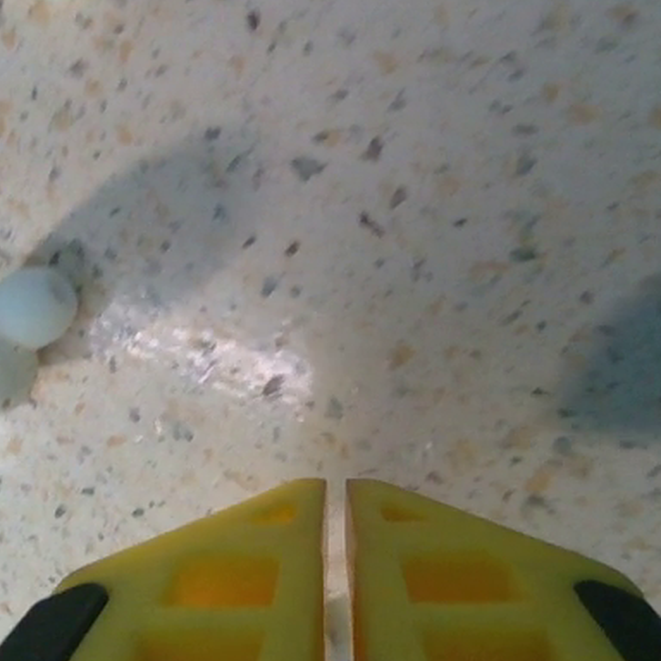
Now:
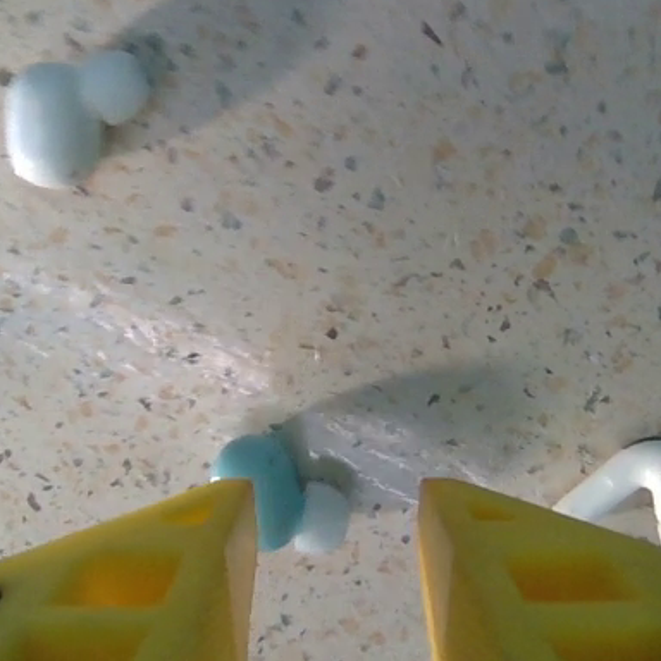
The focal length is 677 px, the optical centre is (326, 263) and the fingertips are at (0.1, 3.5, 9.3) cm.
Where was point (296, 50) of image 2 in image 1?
[224, 249]
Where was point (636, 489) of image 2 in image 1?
out of view
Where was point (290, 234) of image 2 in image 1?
[245, 446]
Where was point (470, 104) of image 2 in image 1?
[426, 300]
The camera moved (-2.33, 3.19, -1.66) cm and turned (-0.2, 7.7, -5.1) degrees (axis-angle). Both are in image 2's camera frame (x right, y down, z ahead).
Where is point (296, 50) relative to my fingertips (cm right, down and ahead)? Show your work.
Same point in image 1: (224, 249)
Lens distortion: small
Without the rotation = (224, 249) rotated by (0.2, -7.7, 5.1) degrees = (130, 233)
Parallax in y = 233 - 50 = 183 px
Pixels from centre = 233 - 263 = -30 px
Depth = (focal length * move down - pixels from centre * move ahead) / parallax = (677 * 3.19 - (-30) * (-1.66)) / 183 = (2159.63 - 49.8) / 183 = 2109.83 / 183 = 11.5 cm
Right of the camera = (x - centre x) * depth / focal length = (296 - 326) * 11.5 / 677 = -0.5 cm
Down from the camera = (y - centre y) * depth / focal length = (50 - 263) * 11.5 / 677 = -3.6 cm
From the fingertips = (right, down, depth) - fingertips = (-0.5, -3.6, 11.5) - (0.1, 3.5, 9.3) = (-0.6, -7.1, 2.2) cm
Between the fingers? no
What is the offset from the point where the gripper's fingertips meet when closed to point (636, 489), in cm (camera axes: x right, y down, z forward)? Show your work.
Same point in image 1: out of view, so can't triangulate
Depth by eye: about 11.4 cm
Right of the camera = (x - centre x) * depth / focal length = (636 - 326) * 11.4 / 677 = 5.2 cm
Down from the camera = (y - centre y) * depth / focal length = (489 - 263) * 11.4 / 677 = 3.8 cm
From the fingertips = (right, down, depth) - fingertips = (5.2, 3.8, 11.4) - (0.1, 3.5, 9.3) = (5.1, 0.3, 2.1) cm
Between the fingers? no
